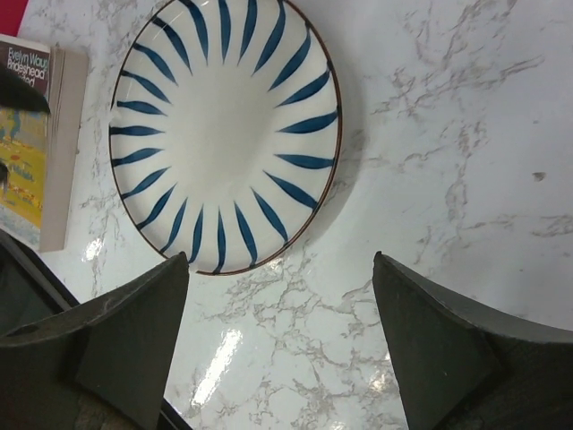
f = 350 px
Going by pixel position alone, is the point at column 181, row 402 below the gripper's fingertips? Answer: yes
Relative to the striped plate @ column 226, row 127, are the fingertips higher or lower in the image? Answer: lower
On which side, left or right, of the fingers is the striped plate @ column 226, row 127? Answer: left
